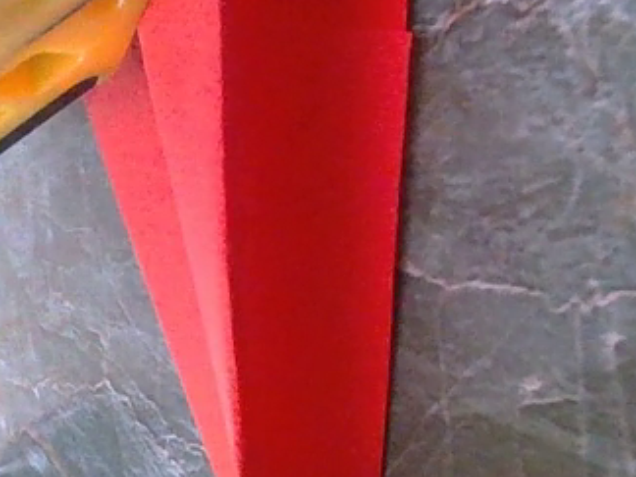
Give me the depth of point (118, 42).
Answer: About 88 millimetres.
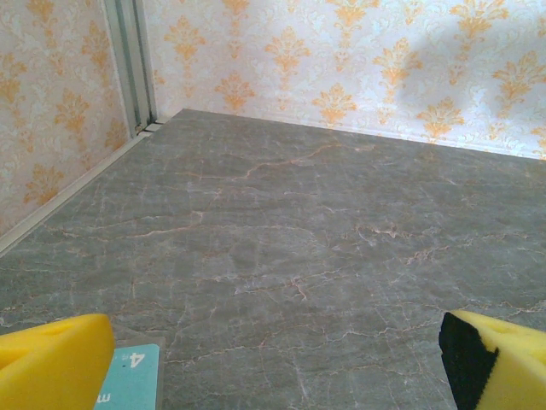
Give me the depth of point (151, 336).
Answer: About 208 millimetres.
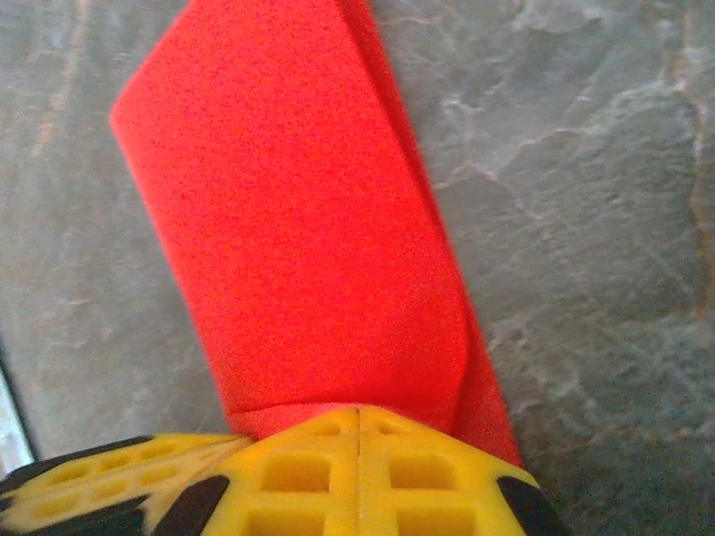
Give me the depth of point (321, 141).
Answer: About 98 millimetres.
